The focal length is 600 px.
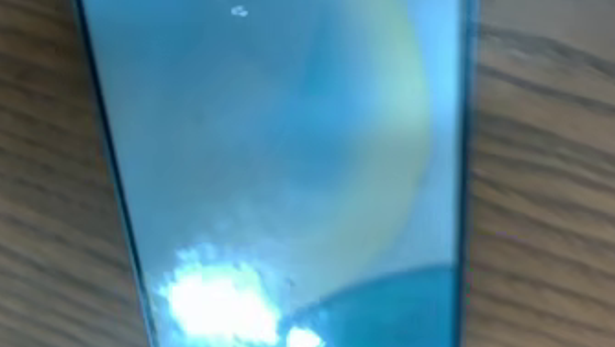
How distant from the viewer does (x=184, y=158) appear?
124 mm

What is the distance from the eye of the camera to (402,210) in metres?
0.127

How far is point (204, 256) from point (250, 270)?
0.011 metres

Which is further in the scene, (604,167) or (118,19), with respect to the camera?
(604,167)

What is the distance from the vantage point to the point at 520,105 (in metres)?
0.130

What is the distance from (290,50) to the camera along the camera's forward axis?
115mm

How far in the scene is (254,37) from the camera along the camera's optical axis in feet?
0.373

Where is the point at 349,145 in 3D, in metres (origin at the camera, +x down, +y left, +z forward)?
(-0.006, -0.008, 0.122)

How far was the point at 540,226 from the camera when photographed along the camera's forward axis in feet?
0.462

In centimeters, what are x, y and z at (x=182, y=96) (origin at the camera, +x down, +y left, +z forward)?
(-1.5, 2.5, 11.9)

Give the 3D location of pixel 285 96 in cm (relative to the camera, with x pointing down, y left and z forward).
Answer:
(-1.5, 0.4, 11.8)

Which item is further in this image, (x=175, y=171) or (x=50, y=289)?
(x=50, y=289)

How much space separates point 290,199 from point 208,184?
1.8cm

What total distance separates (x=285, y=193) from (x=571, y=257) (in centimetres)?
7.2

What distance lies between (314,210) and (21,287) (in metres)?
0.079

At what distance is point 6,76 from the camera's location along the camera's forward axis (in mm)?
127

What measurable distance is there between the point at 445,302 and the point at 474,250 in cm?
1.5

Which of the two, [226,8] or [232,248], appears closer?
[226,8]

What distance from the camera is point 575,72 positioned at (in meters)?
0.127

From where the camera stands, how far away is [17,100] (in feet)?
0.422

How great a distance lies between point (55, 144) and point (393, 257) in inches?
3.14
